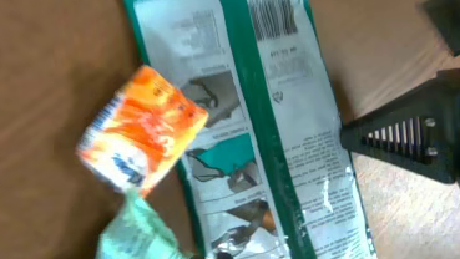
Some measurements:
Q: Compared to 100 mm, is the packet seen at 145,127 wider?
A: No
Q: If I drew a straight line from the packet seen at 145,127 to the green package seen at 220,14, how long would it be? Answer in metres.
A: 0.106
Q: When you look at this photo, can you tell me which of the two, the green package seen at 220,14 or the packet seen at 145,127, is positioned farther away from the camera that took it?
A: green package
